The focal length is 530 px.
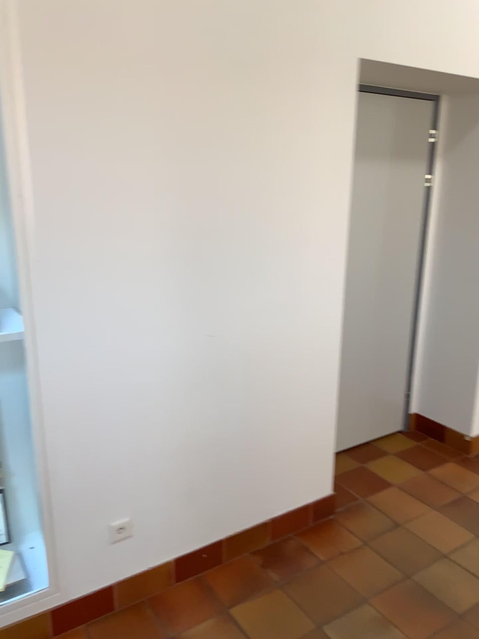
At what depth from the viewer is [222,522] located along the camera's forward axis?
2295 mm

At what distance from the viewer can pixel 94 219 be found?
171 centimetres

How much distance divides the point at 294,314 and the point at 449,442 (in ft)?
5.65

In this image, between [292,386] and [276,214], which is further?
[292,386]

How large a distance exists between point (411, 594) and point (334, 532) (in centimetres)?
45

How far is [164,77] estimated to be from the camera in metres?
1.73

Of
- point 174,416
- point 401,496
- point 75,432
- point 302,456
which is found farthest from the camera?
point 401,496

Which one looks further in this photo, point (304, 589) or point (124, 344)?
point (304, 589)

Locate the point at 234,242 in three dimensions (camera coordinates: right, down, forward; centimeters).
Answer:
(-2, -27, 202)

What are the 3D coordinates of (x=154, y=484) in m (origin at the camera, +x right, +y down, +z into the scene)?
(-0.33, 0.67, 2.06)

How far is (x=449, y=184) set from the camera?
3105 millimetres

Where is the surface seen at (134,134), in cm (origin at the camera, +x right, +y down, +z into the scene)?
(-34, -58, 172)

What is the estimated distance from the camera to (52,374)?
1.74 m

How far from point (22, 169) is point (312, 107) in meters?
1.13

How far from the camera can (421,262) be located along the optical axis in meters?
3.31

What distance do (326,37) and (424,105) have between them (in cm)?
120

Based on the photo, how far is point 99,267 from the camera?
1.75m

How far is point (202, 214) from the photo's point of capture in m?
1.92

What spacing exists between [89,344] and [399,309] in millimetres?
2114

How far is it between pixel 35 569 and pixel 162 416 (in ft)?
2.39

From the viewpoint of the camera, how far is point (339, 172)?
2.22m

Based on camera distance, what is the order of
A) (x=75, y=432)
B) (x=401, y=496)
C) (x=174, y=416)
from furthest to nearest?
(x=401, y=496) → (x=174, y=416) → (x=75, y=432)

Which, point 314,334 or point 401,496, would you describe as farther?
point 401,496
